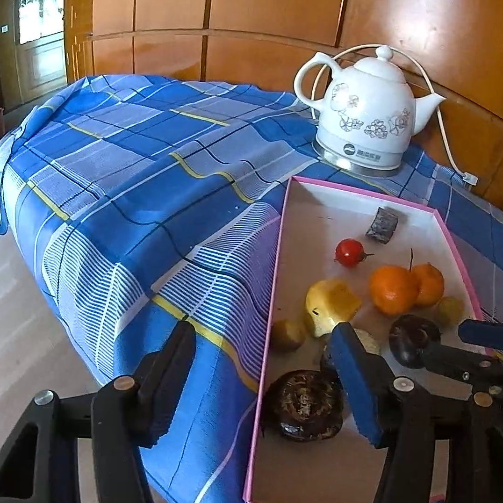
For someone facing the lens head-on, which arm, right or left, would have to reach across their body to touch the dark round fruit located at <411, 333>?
Right.
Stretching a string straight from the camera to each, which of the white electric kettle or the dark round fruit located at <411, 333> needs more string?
The white electric kettle.
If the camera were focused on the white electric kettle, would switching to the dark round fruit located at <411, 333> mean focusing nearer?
Yes.
